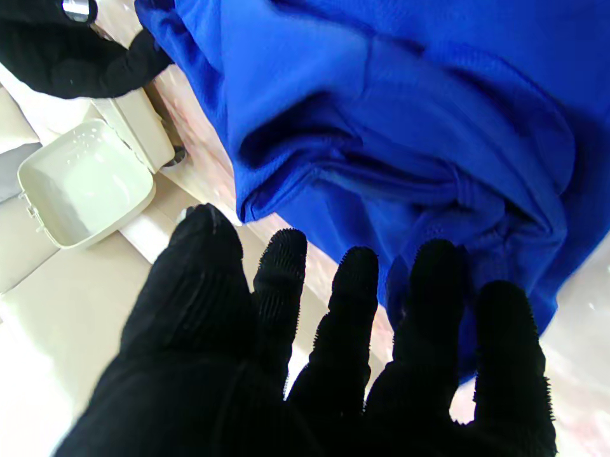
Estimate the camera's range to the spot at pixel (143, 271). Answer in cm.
Approximately 56.3 centimeters.
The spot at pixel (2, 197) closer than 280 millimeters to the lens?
No.
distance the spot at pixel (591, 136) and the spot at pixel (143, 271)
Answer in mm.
Approximately 584 millimeters.
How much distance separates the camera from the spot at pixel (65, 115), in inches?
Approximately 27.7 inches.
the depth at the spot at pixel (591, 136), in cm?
Approximately 11.4 centimeters.
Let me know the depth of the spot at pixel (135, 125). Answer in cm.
Approximately 51.8 centimeters.
